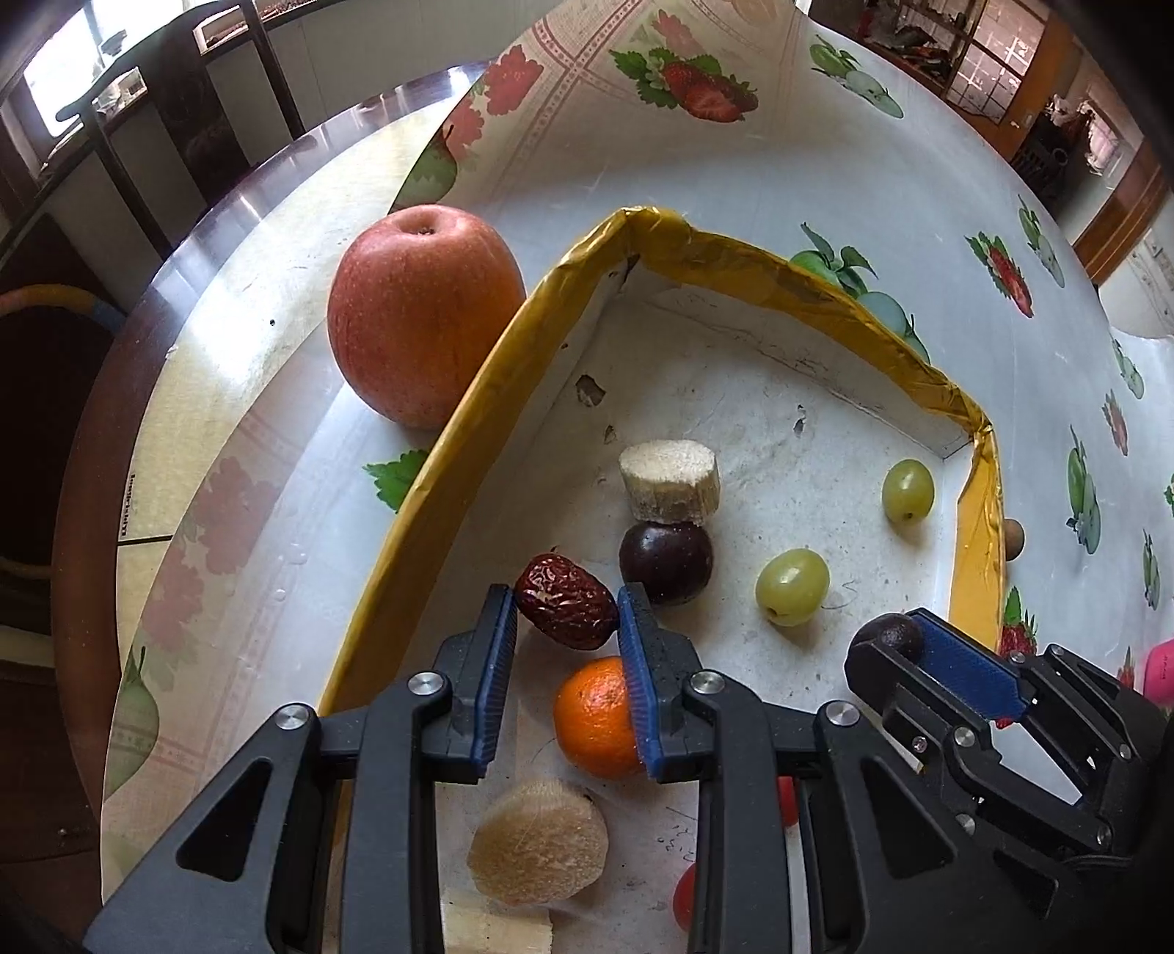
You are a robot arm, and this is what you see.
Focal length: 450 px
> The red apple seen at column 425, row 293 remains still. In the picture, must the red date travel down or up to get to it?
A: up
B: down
A: up
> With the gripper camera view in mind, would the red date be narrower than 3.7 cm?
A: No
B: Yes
B: Yes
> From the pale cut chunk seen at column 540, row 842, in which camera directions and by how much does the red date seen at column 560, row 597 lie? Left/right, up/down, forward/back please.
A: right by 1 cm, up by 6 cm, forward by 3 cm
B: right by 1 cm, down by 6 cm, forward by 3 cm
A: right by 1 cm, up by 6 cm, forward by 3 cm
